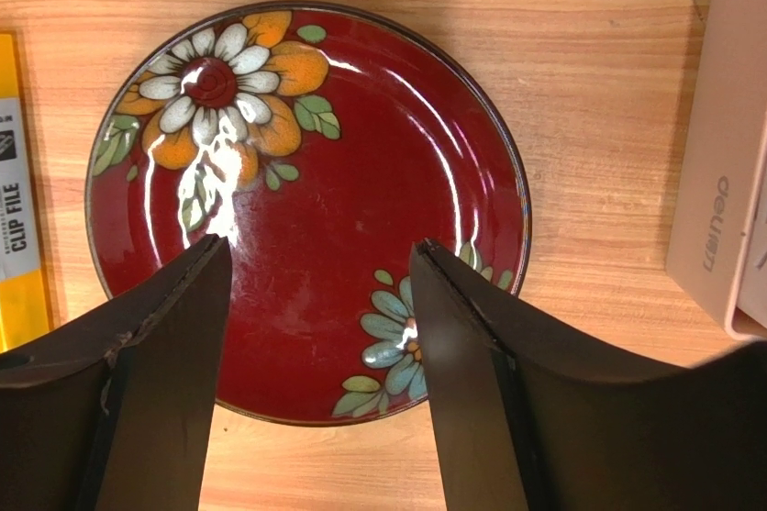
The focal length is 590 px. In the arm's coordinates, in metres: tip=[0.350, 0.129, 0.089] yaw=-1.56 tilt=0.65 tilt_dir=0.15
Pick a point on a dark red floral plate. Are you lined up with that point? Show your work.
Dark red floral plate: pixel (305, 138)
Spot straight below the gripper: (339, 184)
Offset right in the picture ≈ -0.013 m
Offset up in the picture ≈ 0.017 m
Picture right, in the arm's axes = (cos(yaw), sin(yaw)) = (cos(-1.56), sin(-1.56)) = (0.011, -1.000)
Picture up, in the arm's axes = (-sin(yaw), cos(yaw)) = (1.000, 0.011)
Move = offset right * picture right + offset up * picture up = -0.013 * (0.011, -1.000) + 0.017 * (1.000, 0.011) = (0.017, 0.013) m
Target = tip + move = (0.350, 0.129) + (0.017, 0.013) = (0.367, 0.142) m
Length of the move = sqrt(0.017^2 + 0.013^2) = 0.021 m
Lined up (within 0.02 m)? 0.021 >= 0.02, so no
